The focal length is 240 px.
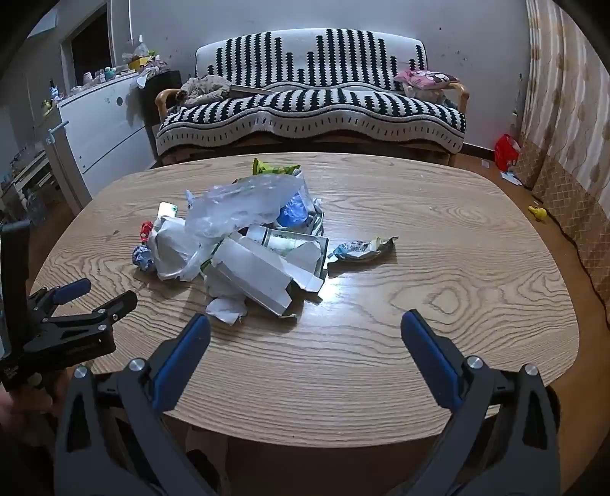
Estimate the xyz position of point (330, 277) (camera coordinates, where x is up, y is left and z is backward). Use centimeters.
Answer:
(-3.3, -2.9, -27.5)

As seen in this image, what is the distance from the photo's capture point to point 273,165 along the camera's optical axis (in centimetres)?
48.3

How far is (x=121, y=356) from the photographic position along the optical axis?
0.646 feet

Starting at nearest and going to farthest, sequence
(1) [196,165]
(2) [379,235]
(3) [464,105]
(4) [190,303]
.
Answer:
(4) [190,303] < (2) [379,235] < (1) [196,165] < (3) [464,105]

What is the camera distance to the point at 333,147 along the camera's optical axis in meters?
1.037

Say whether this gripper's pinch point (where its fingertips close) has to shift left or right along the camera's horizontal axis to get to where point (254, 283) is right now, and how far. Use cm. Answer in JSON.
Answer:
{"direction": "left", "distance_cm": 5.2}

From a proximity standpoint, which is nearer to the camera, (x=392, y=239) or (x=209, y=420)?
(x=209, y=420)

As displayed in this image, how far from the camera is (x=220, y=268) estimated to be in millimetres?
230

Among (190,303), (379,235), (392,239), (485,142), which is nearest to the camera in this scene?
(190,303)

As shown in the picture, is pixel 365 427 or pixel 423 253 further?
pixel 423 253

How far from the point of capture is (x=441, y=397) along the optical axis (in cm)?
6.2

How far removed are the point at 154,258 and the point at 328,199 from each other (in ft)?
0.927

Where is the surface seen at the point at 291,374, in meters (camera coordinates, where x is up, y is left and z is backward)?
(-0.117, 0.014, -0.198)

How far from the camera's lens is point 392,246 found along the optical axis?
0.953 feet

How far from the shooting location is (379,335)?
8.71 inches

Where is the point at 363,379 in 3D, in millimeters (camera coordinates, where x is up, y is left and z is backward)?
(-122, -54, -190)

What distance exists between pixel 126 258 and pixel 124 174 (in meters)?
1.398

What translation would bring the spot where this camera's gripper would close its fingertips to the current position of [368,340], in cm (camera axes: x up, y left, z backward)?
(-5.5, -6.2, -8.9)

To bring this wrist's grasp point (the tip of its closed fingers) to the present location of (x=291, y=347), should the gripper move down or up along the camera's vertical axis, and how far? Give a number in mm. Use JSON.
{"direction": "down", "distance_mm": 61}

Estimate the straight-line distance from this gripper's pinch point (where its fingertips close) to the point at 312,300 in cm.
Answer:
12.7

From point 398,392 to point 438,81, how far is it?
1.458 meters

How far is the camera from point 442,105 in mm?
969

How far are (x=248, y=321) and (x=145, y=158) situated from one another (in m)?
1.834

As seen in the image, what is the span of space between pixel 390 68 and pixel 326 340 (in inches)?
65.90

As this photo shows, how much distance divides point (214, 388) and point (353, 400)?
0.132 m

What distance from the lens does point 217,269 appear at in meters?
0.231
